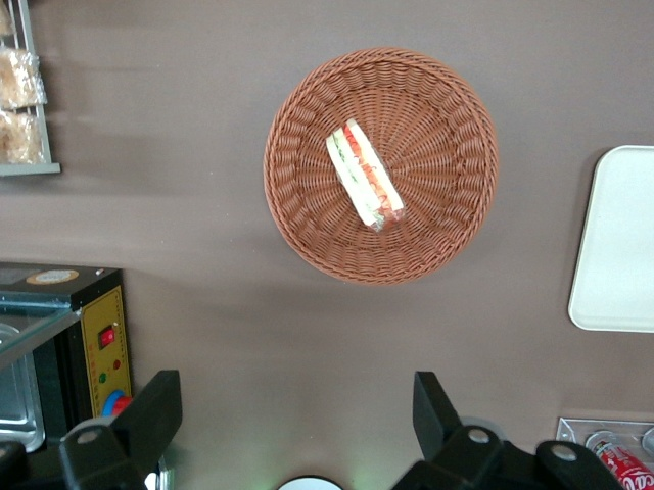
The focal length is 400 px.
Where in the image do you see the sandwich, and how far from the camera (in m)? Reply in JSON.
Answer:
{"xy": [363, 177], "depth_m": 0.456}

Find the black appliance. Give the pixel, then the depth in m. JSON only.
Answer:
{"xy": [61, 348], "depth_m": 0.500}

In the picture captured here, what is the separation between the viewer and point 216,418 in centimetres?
66.2

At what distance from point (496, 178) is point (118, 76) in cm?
51.5

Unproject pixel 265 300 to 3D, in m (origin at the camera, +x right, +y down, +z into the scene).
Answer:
(-0.098, 0.077, 0.604)

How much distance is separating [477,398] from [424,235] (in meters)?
0.290

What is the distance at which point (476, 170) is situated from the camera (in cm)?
50.1

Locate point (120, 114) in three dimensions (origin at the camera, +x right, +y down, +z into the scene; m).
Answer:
(-0.290, -0.188, 0.545)

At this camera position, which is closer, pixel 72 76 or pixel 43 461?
pixel 43 461

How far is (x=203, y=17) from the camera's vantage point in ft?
1.673

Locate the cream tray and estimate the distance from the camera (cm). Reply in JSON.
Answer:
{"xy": [617, 245], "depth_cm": 55.8}

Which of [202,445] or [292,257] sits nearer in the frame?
[292,257]

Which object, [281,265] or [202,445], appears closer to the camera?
[281,265]

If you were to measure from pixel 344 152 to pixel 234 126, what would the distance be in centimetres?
16.9

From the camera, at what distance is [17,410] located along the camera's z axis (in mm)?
530

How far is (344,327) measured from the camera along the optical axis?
23.97 inches

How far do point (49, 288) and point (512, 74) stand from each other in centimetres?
66.5

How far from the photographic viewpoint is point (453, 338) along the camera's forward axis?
605 mm

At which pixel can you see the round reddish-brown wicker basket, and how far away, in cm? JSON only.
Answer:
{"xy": [307, 123], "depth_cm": 51.8}

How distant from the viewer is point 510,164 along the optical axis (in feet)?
1.761

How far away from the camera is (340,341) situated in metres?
0.616
